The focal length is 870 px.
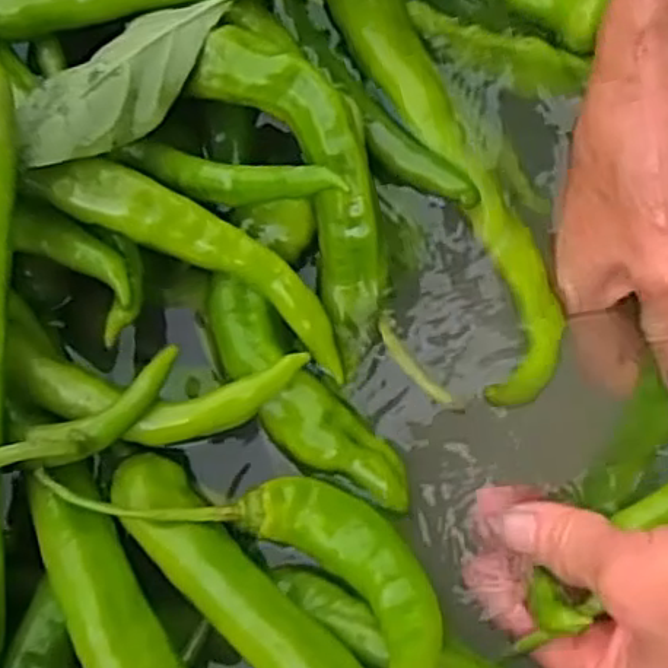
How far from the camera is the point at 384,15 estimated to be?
0.331m

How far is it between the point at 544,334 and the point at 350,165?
0.089 meters

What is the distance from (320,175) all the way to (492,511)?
12.4 cm

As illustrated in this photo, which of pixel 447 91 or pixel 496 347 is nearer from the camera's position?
pixel 496 347

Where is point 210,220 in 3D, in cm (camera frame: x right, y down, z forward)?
(-4.0, -3.7, 28.6)

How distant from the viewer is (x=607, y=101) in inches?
11.30

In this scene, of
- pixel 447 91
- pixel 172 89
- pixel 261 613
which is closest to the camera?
pixel 261 613

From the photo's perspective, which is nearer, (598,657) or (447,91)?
(598,657)

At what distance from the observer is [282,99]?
0.949ft

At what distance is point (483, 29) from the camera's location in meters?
0.340

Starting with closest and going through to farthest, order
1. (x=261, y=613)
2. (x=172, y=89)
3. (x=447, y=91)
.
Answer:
(x=261, y=613), (x=172, y=89), (x=447, y=91)

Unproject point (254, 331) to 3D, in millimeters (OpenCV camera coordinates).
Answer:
(-27, -1, 297)

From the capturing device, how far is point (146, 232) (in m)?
0.284

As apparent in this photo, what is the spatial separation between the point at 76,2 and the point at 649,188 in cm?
20.1

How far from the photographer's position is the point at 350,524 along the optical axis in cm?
27.3

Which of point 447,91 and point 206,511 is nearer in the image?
point 206,511

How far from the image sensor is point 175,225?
0.932 feet

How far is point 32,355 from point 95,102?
82 mm

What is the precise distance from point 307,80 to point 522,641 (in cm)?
19.6

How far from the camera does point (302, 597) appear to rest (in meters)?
0.271

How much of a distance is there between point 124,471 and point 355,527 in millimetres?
77

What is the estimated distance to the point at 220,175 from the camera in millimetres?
290

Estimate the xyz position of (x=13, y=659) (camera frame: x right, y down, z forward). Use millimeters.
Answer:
(-98, 100, 262)
